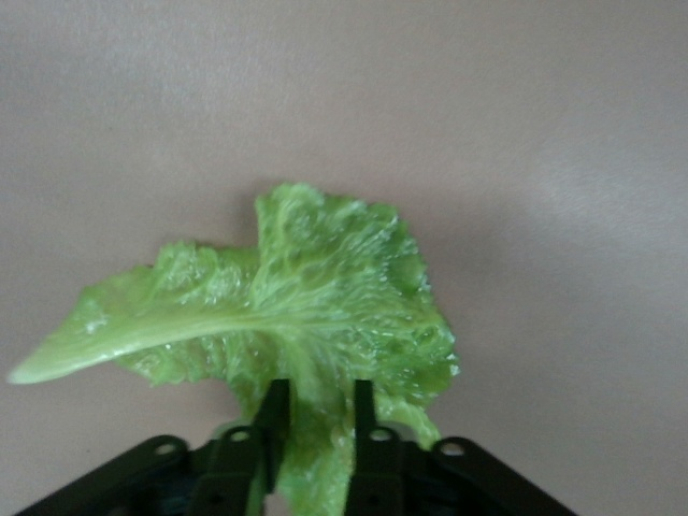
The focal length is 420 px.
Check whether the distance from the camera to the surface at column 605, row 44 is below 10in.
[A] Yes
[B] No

A

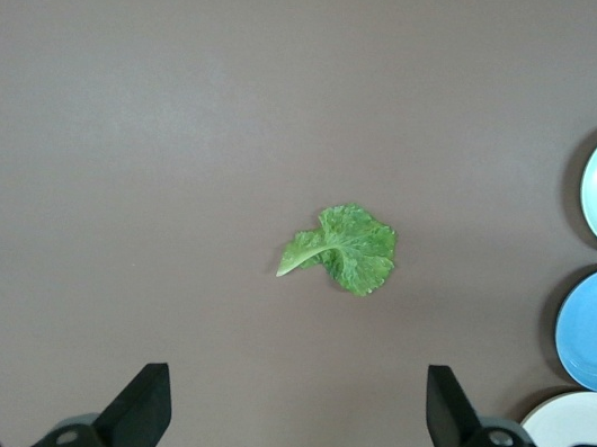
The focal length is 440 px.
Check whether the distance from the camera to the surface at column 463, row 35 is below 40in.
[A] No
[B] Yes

B

